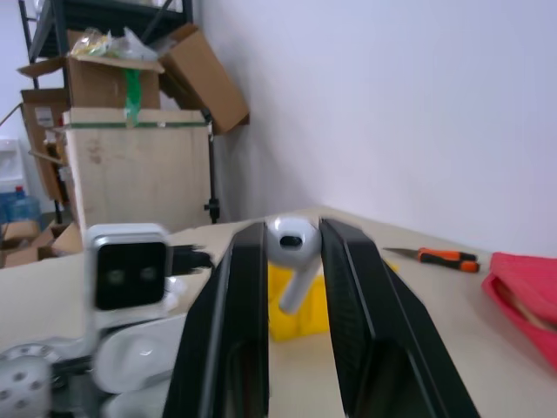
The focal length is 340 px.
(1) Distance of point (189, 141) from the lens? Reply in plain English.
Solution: Looks like 1151 mm.
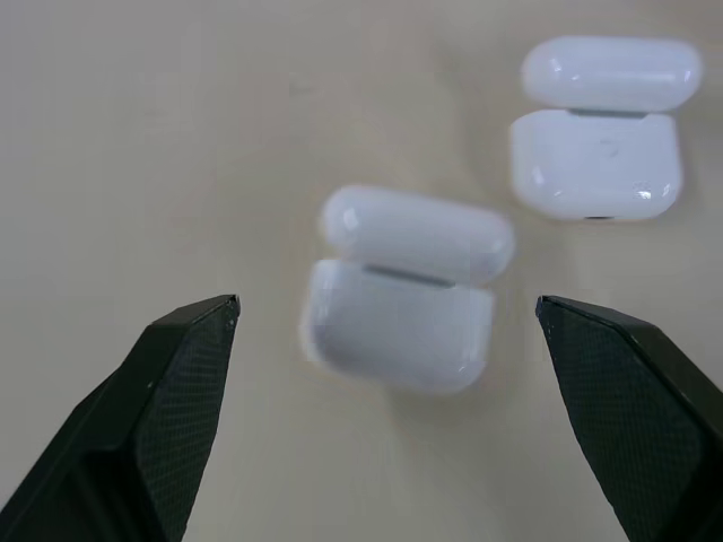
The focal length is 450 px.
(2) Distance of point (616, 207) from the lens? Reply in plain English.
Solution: Looks like 131 mm.
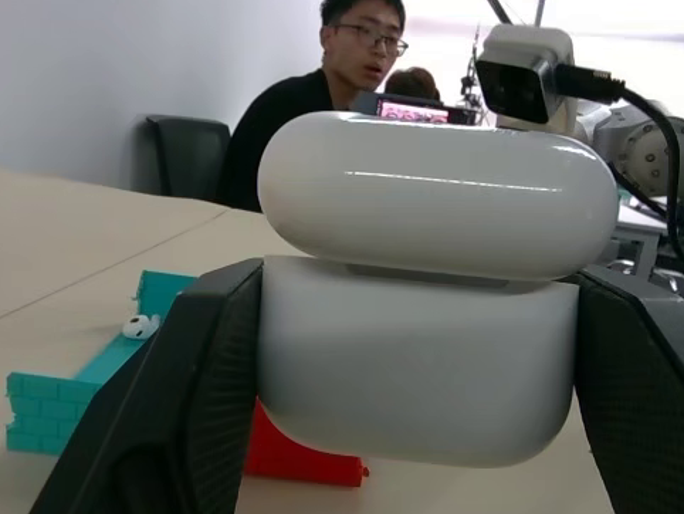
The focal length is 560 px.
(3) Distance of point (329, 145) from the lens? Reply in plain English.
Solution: Looks like 84 mm.
